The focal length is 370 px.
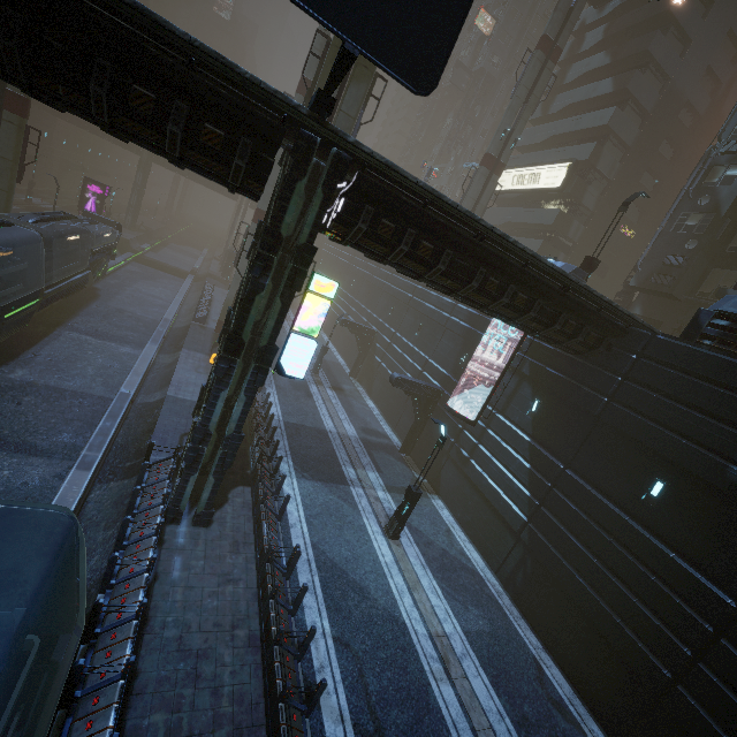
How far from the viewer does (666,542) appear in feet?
38.6

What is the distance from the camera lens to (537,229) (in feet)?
123

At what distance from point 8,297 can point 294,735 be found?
2085cm

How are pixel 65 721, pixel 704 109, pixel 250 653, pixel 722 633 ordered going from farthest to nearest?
pixel 704 109 → pixel 722 633 → pixel 250 653 → pixel 65 721

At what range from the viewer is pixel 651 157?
35.0m

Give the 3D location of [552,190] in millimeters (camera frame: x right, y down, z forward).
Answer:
(17445, -16898, 35000)

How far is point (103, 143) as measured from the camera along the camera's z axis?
7188cm

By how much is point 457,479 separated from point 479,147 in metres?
55.7

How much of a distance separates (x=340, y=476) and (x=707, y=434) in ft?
46.6

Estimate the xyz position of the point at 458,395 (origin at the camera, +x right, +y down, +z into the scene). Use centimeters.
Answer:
(528, 158, 2153)

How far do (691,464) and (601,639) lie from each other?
6.56 m

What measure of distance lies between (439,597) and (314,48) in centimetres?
3214

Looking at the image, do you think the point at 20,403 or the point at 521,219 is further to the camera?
the point at 521,219

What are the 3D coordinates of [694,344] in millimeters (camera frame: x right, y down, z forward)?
(11150, -806, 12586)

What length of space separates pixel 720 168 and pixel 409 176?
27039mm

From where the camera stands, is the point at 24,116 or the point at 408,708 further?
the point at 24,116

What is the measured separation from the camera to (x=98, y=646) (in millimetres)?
7875

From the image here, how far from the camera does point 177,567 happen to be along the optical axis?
34.7 ft

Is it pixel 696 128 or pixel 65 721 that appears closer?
pixel 65 721

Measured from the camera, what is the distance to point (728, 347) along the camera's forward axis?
1184 centimetres

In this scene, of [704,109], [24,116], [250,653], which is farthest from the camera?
[704,109]

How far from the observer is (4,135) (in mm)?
21359

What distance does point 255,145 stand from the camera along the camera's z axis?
8594 mm
